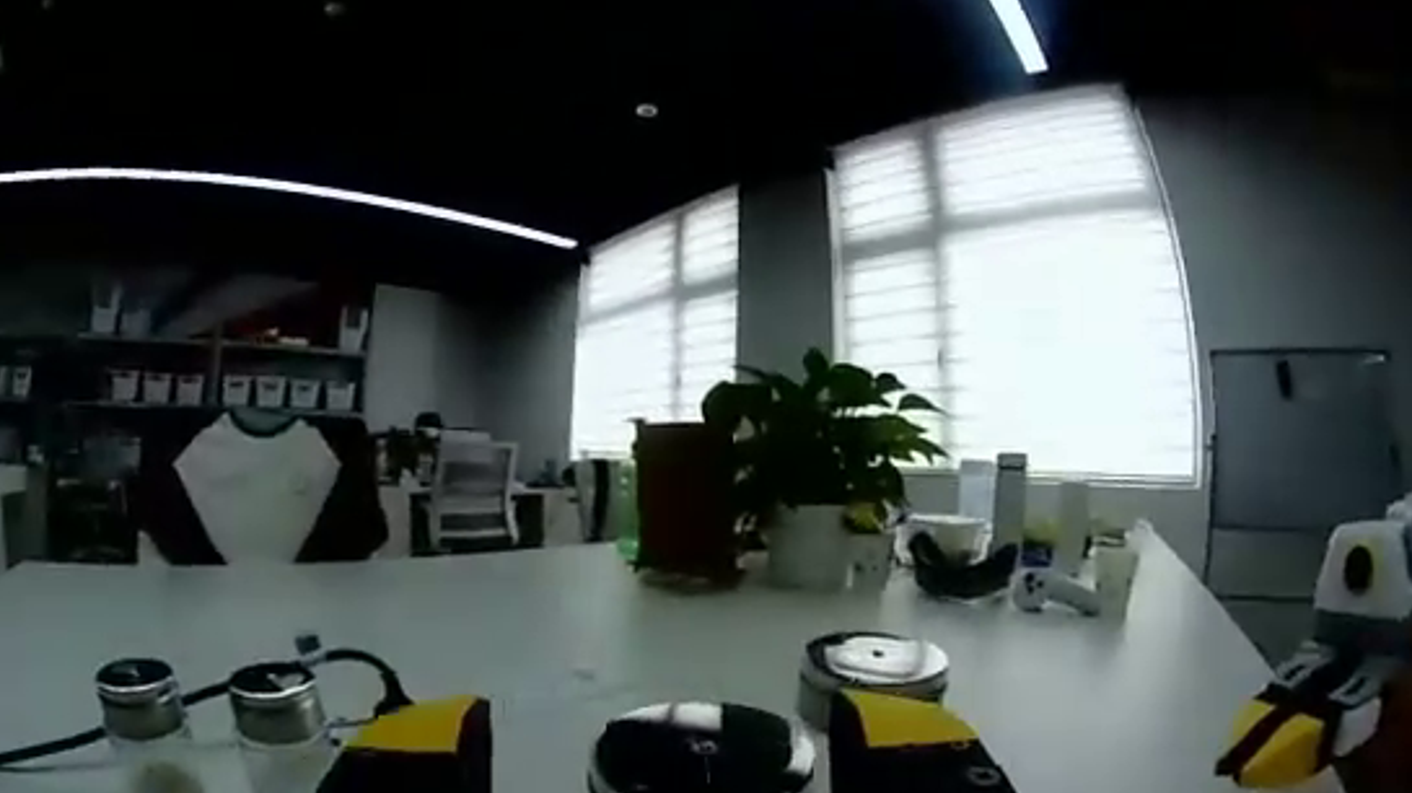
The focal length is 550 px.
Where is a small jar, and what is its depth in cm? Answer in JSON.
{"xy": [695, 783], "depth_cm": 10.1}
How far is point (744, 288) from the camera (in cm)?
306.5
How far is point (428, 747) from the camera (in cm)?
9.3
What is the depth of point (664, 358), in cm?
363.2
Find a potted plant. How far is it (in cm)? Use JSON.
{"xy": [822, 439], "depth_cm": 80.3}
